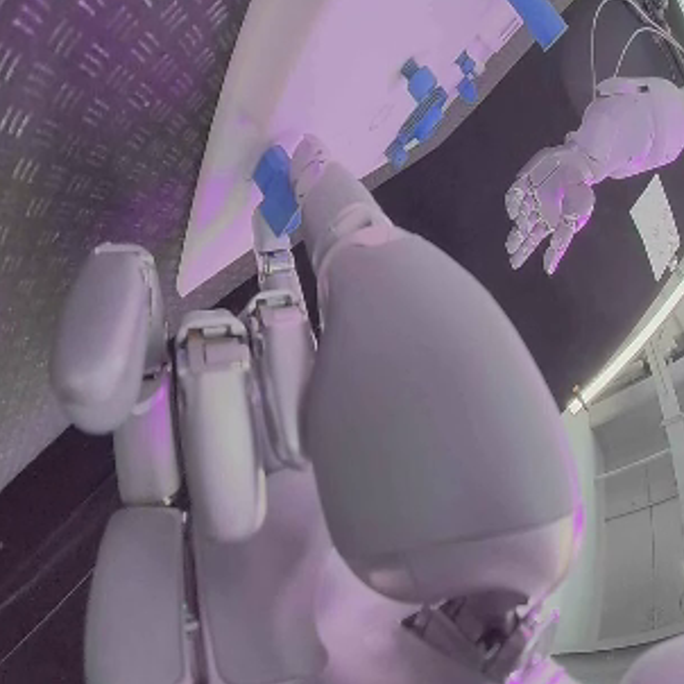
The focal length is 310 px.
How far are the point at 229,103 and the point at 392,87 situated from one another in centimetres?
8.7

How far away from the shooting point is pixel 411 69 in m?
0.104

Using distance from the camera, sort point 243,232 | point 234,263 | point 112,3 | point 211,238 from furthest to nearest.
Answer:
point 234,263, point 243,232, point 211,238, point 112,3

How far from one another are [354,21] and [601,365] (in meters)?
1.469

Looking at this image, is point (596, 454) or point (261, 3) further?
point (596, 454)

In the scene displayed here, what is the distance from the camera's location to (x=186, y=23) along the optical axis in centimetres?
4.7

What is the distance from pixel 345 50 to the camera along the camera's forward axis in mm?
73

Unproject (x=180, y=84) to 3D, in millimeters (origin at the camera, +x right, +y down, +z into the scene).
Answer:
(-43, -51, 60)

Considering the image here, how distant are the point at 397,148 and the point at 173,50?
262 millimetres

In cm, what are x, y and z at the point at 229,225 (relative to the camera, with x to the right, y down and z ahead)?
(-5.8, -4.6, 14.5)

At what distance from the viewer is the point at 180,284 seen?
152 mm

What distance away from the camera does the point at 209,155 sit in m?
0.088

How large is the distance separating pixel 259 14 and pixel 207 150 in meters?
0.043

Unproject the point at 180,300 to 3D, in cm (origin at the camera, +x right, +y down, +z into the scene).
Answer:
(-10.5, -1.9, 18.2)

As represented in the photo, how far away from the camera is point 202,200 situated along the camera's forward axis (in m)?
0.105

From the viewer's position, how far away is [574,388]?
1089mm

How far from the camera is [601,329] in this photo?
98.4 cm

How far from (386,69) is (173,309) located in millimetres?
169

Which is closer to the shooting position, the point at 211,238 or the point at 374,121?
the point at 211,238

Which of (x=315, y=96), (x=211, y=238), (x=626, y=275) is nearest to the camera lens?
(x=315, y=96)

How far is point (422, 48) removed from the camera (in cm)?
10.7

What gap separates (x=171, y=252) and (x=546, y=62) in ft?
2.950

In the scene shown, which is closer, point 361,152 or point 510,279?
point 361,152
